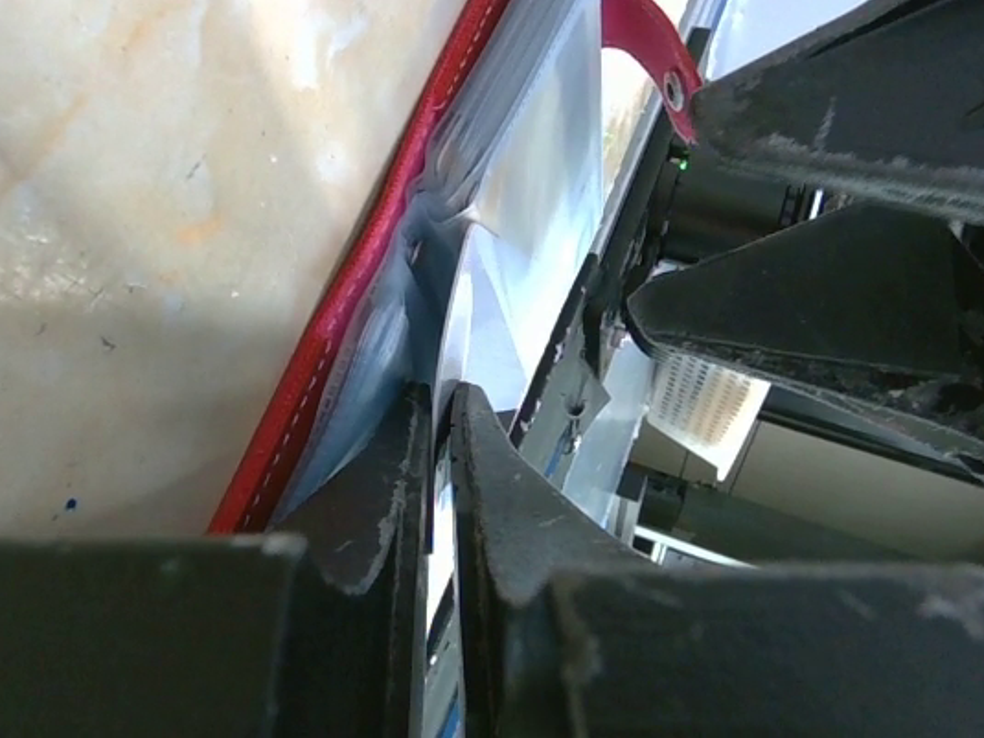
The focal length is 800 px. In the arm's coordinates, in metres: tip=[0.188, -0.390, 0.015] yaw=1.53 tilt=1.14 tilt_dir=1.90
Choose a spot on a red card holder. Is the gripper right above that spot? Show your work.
Red card holder: pixel (635, 26)
Spot straight below the gripper: (394, 387)
Error right in the image ≈ 0.085 m
Error up in the image ≈ 0.054 m
Image right, in the arm's axes = (cos(yaw), sin(yaw)) = (cos(1.53), sin(1.53)) = (0.041, 0.999)
Image up, in the arm's axes = (-sin(yaw), cos(yaw)) = (-0.999, 0.041)
Move = error right * image right + error up * image up = 0.085 * (0.041, 0.999) + 0.054 * (-0.999, 0.041) = (-0.050, 0.087) m
Goal = tip + move = (0.188, -0.390) + (-0.050, 0.087) = (0.138, -0.303) m
Distance to move = sqrt((-0.050)^2 + 0.087^2) = 0.100 m
Lined up (within 0.02 m)? 0.100 >= 0.02, so no
